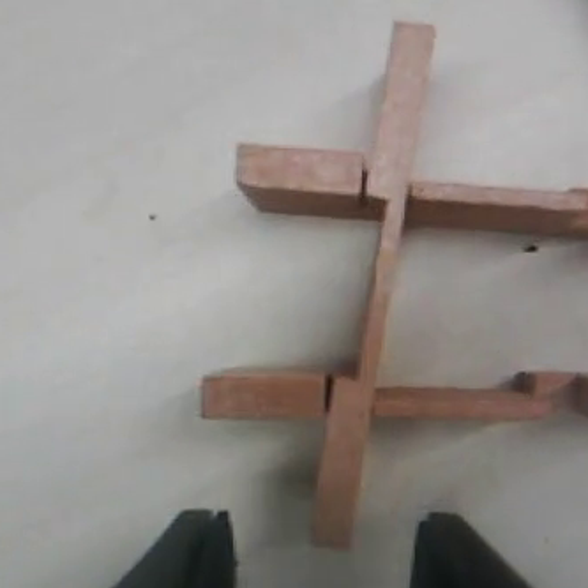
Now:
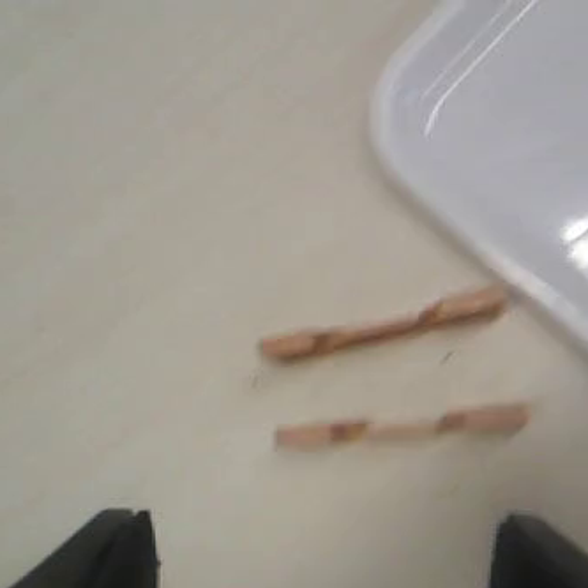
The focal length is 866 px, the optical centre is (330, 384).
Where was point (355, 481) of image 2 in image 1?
hidden
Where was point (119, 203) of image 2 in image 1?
out of view
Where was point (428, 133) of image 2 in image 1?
out of view
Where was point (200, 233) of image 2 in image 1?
out of view
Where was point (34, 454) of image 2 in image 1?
out of view
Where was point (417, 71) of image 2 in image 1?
out of view
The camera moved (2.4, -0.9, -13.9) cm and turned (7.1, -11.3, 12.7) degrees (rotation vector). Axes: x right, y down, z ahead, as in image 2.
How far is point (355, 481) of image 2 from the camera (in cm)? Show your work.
Match in image 1: hidden, so can't triangulate
Depth by eye ≈ 28.1 cm
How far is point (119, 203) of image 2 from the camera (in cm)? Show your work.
Match in image 1: out of view, so can't triangulate
Depth by eye ≈ 30.7 cm
